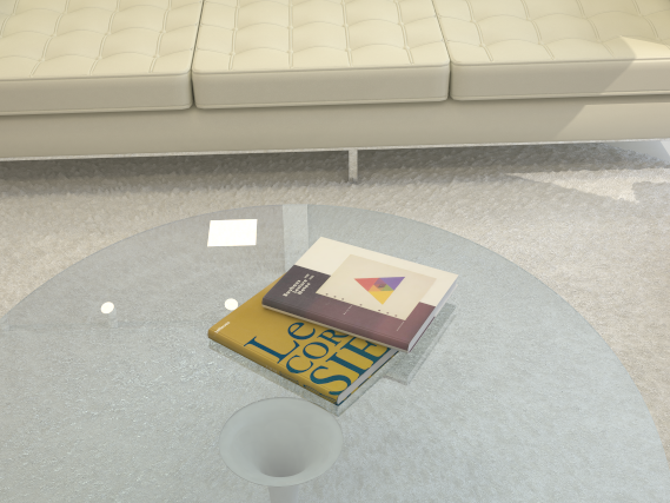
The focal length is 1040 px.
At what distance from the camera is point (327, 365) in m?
1.98

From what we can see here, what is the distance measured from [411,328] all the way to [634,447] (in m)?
0.45

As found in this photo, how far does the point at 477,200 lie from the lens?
10.8ft

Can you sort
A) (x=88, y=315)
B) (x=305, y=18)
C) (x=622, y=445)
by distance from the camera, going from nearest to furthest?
1. (x=622, y=445)
2. (x=88, y=315)
3. (x=305, y=18)

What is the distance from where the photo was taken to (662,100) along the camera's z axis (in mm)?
3214

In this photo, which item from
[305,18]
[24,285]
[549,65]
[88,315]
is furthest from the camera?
[305,18]

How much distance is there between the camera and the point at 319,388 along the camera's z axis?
194cm

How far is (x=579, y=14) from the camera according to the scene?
3.44 meters

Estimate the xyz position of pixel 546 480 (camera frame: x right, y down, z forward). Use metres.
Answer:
(0.35, 0.38, 1.78)

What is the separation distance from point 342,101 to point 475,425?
149 cm

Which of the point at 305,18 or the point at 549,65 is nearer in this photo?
the point at 549,65

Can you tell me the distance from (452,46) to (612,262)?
0.81 meters

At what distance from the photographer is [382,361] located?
6.61ft

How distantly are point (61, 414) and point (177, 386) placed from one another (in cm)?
22

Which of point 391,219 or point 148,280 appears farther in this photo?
point 391,219

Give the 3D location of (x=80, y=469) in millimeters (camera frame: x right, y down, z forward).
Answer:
(-440, 376, 1802)

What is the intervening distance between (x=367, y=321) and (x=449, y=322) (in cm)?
19

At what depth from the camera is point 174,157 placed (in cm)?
353

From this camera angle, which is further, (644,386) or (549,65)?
(549,65)

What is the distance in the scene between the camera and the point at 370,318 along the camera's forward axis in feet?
6.75

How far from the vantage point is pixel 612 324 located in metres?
2.76

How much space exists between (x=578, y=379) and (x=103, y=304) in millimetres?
975

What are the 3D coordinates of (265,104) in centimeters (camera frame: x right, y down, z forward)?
(-21, -45, 315)
